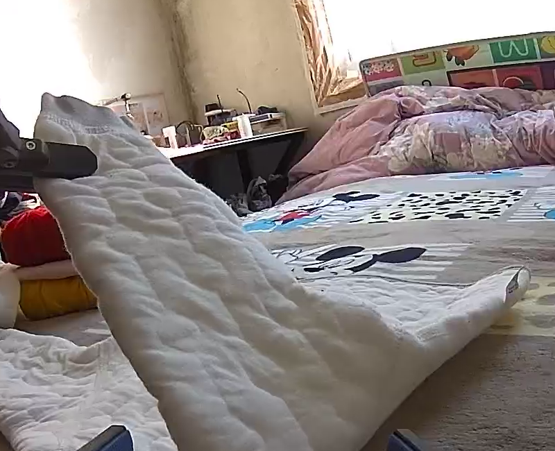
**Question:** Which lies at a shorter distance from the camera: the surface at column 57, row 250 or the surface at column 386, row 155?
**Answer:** The surface at column 57, row 250.

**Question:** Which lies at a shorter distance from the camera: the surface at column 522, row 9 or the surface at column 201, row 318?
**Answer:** The surface at column 201, row 318.

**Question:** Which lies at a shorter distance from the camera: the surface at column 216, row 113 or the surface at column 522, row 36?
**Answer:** The surface at column 522, row 36.

